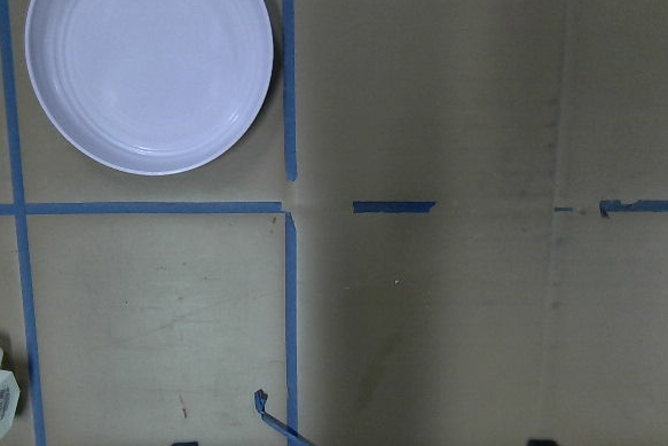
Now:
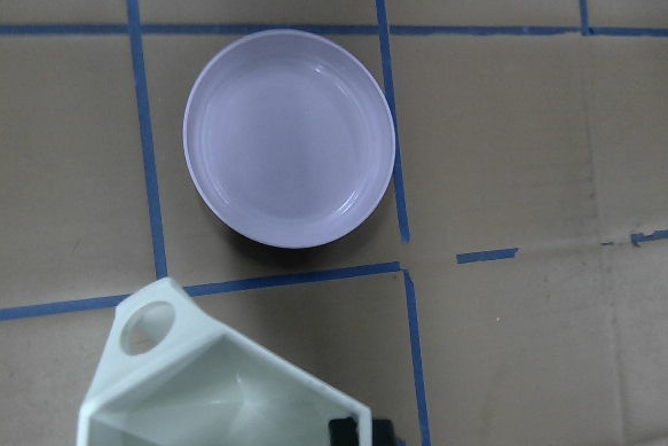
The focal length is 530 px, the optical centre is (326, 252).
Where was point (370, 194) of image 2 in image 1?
[246, 119]
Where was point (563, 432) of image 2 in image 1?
[463, 421]
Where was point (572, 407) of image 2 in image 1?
[480, 396]
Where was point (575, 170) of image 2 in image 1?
[532, 109]
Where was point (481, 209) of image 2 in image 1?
[393, 149]
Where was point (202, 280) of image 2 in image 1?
[58, 198]
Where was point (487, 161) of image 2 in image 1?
[409, 88]
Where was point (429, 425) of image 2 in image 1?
[300, 386]
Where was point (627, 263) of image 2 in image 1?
[586, 236]
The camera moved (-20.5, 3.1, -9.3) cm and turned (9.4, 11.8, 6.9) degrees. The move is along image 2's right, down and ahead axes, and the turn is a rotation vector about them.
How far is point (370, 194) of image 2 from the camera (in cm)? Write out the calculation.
Match in image 1: (246, 119)
Lens distortion: small
With the camera's turn undone = (246, 119) rotated by (-9.4, -11.8, -6.9) degrees = (122, 221)
Parallax in x = 122 - 370 = -248 px
Pixels from centre = 122 - 326 = -204 px
Depth = (focal length × move right - pixels from centre × move ahead) / parallax = (530 × (-20.5) - (-204) × (-9.3)) / (-248) = (-10865 - 1897.2) / (-248) = -12762.2 / (-248) = 51.5 cm
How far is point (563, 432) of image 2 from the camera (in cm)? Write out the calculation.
Match in image 1: (463, 421)
Lens distortion: small
With the camera's turn undone = (463, 421) rotated by (-9.4, -11.8, -6.9) degrees = (381, 503)
Parallax in x = 381 - 563 = -182 px
Pixels from centre = 381 - 326 = 55 px
Depth = (focal length × move right - pixels from centre × move ahead) / parallax = (530 × (-20.5) - 55 × (-9.3)) / (-182) = (-10865 - (-511.5)) / (-182) = -10353.5 / (-182) = 56.9 cm
